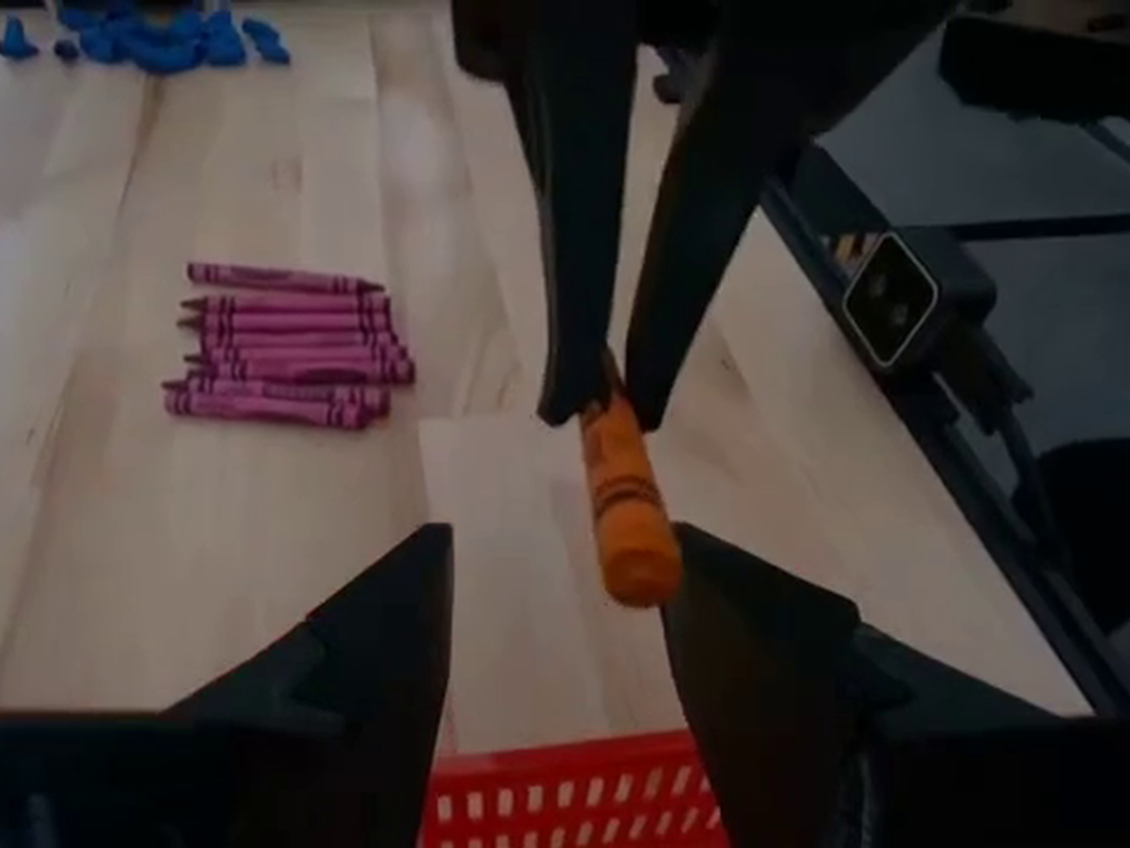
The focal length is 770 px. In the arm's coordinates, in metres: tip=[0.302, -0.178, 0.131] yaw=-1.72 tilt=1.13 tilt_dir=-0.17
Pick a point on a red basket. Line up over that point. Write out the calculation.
Red basket: pixel (613, 790)
Where the gripper would land: (569, 563)
Gap right in the image ≈ 0.022 m
Gap up in the image ≈ 0.002 m
Image right, in the arm's axes = (cos(yaw), sin(yaw)) = (cos(-1.72), sin(-1.72)) = (-0.149, -0.989)
Image up, in the arm's axes = (-sin(yaw), cos(yaw)) = (0.989, -0.149)
Move = gap right × image right + gap up × image up = 0.022 × (-0.149, -0.989) + 0.002 × (0.989, -0.149) = (-0.001, -0.022) m
Goal = tip + move = (0.302, -0.178) + (-0.001, -0.022) = (0.301, -0.200) m
Length of the move = √((-0.001)² + (-0.022)²) = 0.022 m
Lined up before moving (within 0.02 m)? 0.022 ≥ 0.02, so no
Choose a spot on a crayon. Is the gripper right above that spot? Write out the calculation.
Crayon: pixel (208, 274)
Where the gripper would land: (569, 563)
Gap right in the image ≈ -0.140 m
Gap up in the image ≈ 0.235 m
Image right, in the arm's axes = (cos(yaw), sin(yaw)) = (cos(-1.72), sin(-1.72)) = (-0.149, -0.989)
Image up, in the arm's axes = (-sin(yaw), cos(yaw)) = (0.989, -0.149)
Move = gap right × image right + gap up × image up = -0.140 × (-0.149, -0.989) + 0.235 × (0.989, -0.149) = (0.253, 0.103) m
Goal = tip + move = (0.302, -0.178) + (0.253, 0.103) = (0.555, -0.075) m
Length of the move = √(0.253² + 0.103²) = 0.273 m
Lined up (within 0.02 m)? 0.273 ≥ 0.02, so no
